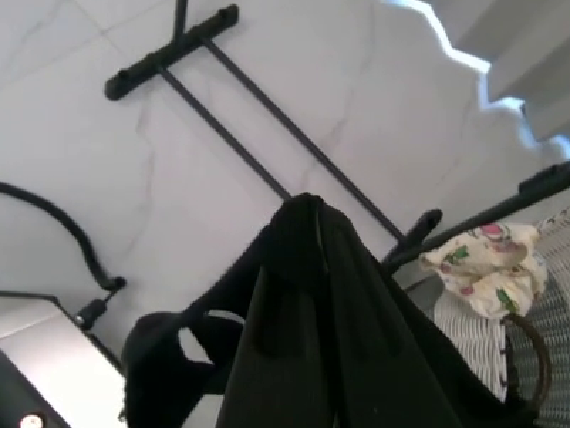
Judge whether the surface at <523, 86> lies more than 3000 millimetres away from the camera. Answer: no
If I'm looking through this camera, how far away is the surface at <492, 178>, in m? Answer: 1.282 metres
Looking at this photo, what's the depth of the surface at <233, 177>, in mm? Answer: 1050 millimetres
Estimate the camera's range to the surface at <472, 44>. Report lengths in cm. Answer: 134.9 centimetres
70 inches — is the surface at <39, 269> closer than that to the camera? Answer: yes
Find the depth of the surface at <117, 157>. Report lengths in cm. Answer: 98.5 centimetres
